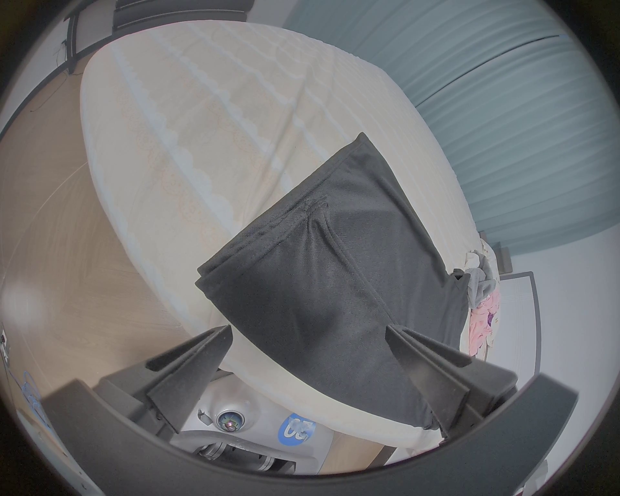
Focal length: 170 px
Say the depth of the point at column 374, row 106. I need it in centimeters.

33.7

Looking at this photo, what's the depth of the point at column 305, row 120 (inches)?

7.5

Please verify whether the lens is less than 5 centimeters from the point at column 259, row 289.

Nope

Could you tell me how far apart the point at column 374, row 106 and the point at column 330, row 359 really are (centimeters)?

53.3

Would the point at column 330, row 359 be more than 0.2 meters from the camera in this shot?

Nope

